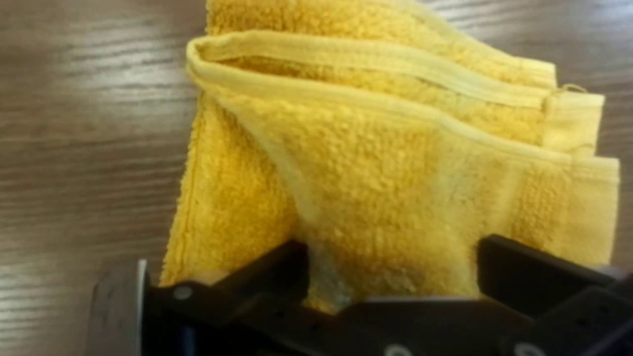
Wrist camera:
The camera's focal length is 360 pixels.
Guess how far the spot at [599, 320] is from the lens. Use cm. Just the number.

7.7

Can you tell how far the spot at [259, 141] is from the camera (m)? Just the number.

0.125

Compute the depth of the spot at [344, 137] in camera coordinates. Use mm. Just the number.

120

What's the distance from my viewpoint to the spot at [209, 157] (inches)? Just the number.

4.9

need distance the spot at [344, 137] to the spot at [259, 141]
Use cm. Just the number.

2.9

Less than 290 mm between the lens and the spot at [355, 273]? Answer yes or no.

yes

